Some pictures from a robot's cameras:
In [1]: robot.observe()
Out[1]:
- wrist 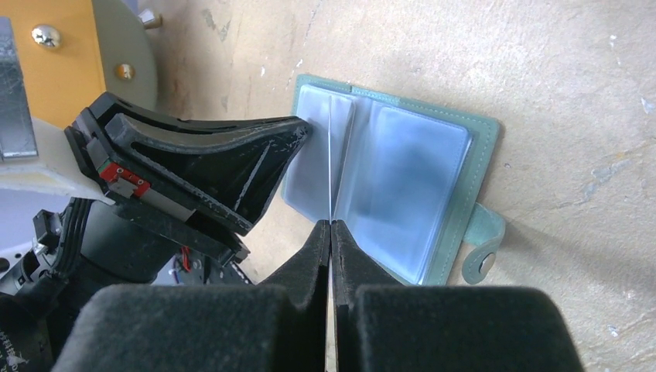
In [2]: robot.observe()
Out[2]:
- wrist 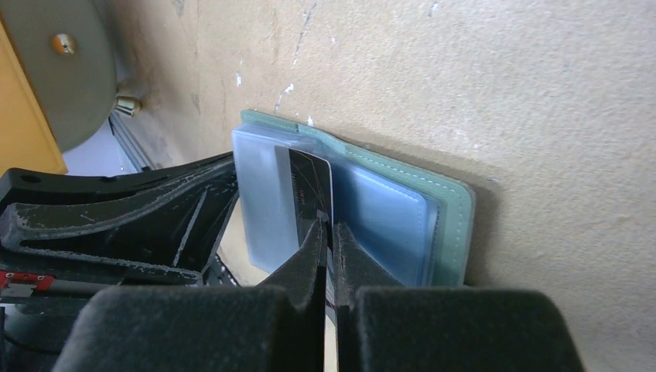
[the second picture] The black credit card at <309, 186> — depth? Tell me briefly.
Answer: Maybe 0.155 m.
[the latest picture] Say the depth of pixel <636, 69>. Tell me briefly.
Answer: Roughly 0.072 m from the viewpoint.
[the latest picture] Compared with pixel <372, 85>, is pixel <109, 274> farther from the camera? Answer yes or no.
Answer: yes
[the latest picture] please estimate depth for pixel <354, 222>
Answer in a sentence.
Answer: It's about 0.147 m away.
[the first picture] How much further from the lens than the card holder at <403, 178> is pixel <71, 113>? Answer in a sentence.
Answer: Pixel <71, 113> sits 0.137 m further back.
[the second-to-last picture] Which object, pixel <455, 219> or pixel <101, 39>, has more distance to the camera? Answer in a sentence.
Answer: My answer is pixel <101, 39>.
